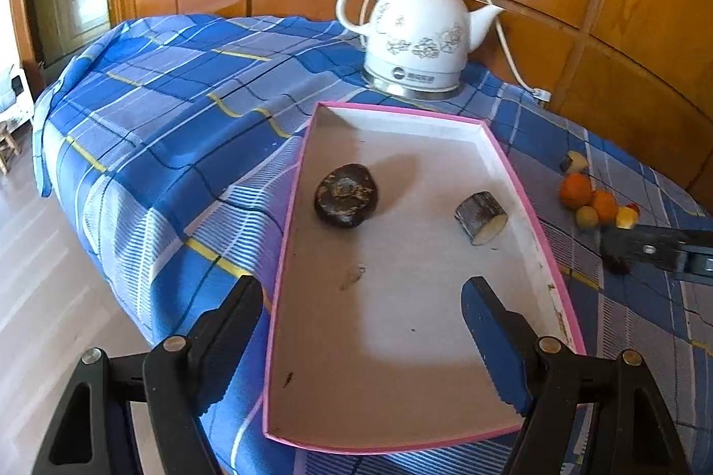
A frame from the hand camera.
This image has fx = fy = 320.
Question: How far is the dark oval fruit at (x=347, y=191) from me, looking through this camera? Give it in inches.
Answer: 8.9 in

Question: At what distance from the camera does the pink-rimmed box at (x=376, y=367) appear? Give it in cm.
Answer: 16.2 cm

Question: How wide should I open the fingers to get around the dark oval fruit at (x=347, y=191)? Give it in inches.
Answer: 1.9 in

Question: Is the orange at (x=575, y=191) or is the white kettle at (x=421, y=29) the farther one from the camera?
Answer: the white kettle

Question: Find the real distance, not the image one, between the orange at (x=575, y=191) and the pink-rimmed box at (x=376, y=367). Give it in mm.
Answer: 264 mm

